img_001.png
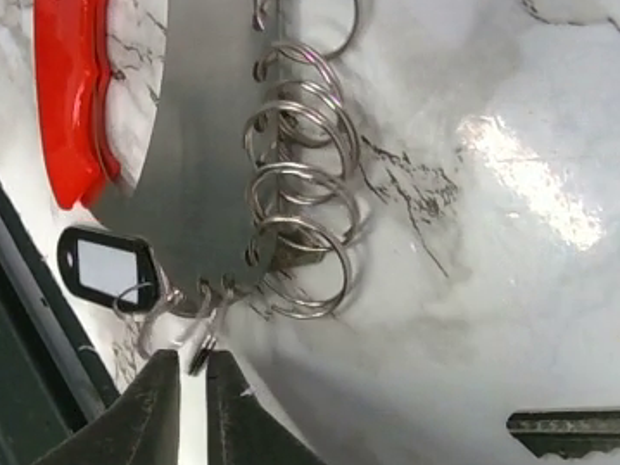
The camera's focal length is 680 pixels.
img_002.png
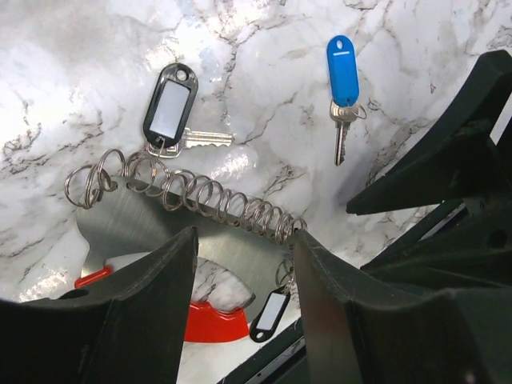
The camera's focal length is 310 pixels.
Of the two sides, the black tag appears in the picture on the left.
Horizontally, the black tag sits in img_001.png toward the left.
